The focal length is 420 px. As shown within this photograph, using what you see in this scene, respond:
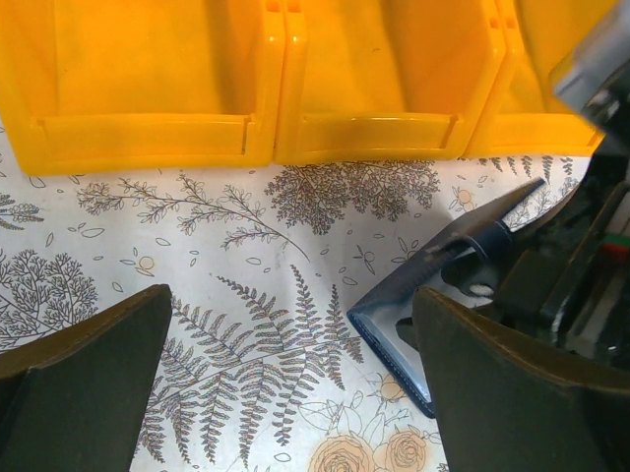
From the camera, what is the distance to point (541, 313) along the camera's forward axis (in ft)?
0.374

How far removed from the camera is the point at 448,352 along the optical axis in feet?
0.385

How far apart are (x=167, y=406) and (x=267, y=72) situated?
0.174 metres

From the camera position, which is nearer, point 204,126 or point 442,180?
point 204,126

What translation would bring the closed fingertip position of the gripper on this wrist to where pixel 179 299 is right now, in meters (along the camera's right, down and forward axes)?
(-0.066, 0.014, 0.078)

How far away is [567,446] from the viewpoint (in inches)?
2.64

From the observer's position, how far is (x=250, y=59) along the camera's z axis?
0.687ft

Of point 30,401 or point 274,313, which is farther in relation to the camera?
point 274,313

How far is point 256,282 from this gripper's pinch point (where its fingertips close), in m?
0.097

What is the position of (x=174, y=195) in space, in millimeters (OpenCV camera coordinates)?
(-80, -23, 237)

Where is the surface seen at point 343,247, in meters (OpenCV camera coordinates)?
(0.017, 0.007, 0.263)

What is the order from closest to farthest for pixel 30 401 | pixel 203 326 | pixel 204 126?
pixel 30 401
pixel 204 126
pixel 203 326

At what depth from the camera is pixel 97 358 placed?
93 millimetres

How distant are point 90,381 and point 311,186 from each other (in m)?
0.191

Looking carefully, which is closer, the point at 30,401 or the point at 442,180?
the point at 30,401

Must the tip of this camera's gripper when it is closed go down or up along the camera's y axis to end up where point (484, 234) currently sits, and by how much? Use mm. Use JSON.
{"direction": "up", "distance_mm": 21}

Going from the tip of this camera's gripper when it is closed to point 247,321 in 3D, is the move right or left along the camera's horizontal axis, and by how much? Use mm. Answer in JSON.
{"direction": "left", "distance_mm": 30}

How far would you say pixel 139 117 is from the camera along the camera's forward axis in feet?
0.634

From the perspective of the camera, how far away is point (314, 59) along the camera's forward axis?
278mm

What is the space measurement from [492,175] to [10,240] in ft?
0.996

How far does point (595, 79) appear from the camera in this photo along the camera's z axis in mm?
92

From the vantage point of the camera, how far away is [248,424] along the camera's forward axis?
22.6cm

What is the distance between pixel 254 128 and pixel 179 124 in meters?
0.036

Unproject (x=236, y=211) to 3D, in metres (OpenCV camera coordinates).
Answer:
(-0.046, -0.014, 0.246)

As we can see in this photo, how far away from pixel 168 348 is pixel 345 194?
13.8cm

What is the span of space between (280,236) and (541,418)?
7.48 inches

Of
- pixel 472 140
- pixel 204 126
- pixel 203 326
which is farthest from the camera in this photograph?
pixel 472 140
